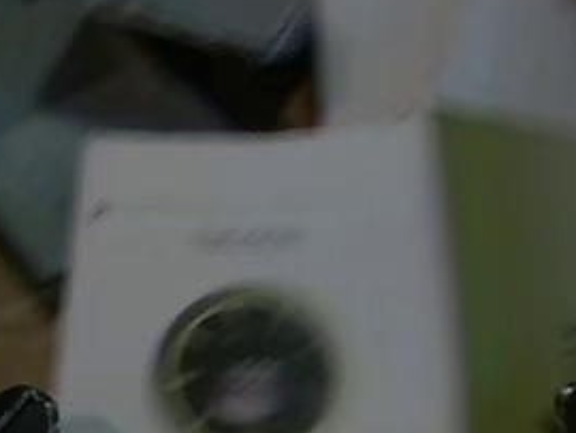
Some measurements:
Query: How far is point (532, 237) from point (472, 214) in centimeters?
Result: 1.0 cm
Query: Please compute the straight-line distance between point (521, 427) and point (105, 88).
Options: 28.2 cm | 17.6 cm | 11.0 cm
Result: 11.0 cm
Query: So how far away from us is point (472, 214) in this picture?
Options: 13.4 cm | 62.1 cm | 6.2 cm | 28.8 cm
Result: 13.4 cm
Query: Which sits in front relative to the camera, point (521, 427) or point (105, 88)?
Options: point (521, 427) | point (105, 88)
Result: point (521, 427)
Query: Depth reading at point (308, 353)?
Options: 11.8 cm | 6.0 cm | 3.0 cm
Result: 11.8 cm
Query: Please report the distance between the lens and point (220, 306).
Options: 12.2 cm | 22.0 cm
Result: 12.2 cm
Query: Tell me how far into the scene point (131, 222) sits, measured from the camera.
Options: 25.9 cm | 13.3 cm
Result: 13.3 cm
